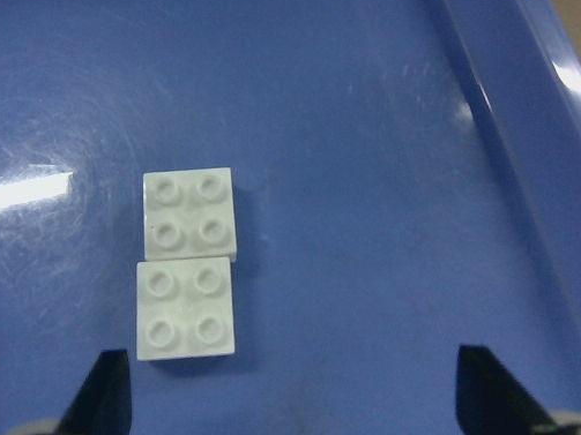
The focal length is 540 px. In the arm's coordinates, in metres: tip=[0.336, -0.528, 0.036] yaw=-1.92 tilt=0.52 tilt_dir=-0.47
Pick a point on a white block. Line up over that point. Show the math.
White block: at (185, 294)
Spot straight below the gripper: (278, 367)
Offset right in the picture ≈ -0.034 m
Offset up in the picture ≈ 0.022 m
Picture right, in the arm's axes = (cos(yaw), sin(yaw)) = (cos(-1.92), sin(-1.92)) = (-0.342, -0.940)
Picture up, in the arm's axes = (-sin(yaw), cos(yaw)) = (0.940, -0.342)
Move = offset right × picture right + offset up × picture up = -0.034 × (-0.342, -0.940) + 0.022 × (0.940, -0.342) = (0.032, 0.024) m
Goal = tip + move = (0.336, -0.528) + (0.032, 0.024) = (0.368, -0.504) m
Distance to move = √(0.032² + 0.024²) = 0.040 m
Lined up before moving (within 0.02 m)? 0.040 ≥ 0.02, so no
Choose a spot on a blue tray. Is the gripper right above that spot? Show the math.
Blue tray: at (359, 49)
Spot straight below the gripper: (278, 367)
Offset right in the picture ≈ 0.040 m
Offset up in the picture ≈ 0.132 m
Picture right, in the arm's axes = (cos(yaw), sin(yaw)) = (cos(-1.92), sin(-1.92)) = (-0.342, -0.940)
Picture up, in the arm's axes = (-sin(yaw), cos(yaw)) = (0.940, -0.342)
Move = offset right × picture right + offset up × picture up = 0.040 × (-0.342, -0.940) + 0.132 × (0.940, -0.342) = (0.110, -0.083) m
Goal = tip + move = (0.336, -0.528) + (0.110, -0.083) = (0.446, -0.611) m
Distance to move = √(0.110² + (-0.083)²) = 0.138 m
Lined up (within 0.02 m)? 0.138 ≥ 0.02, so no
